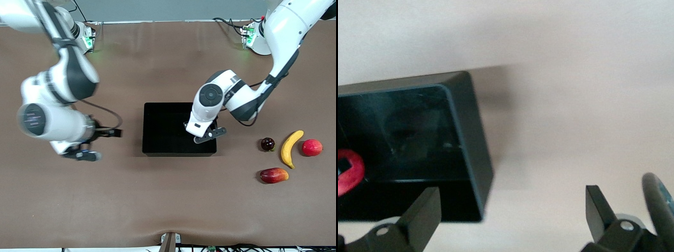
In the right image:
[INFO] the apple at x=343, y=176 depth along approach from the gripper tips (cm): 25
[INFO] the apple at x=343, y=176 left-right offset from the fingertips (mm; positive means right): -308
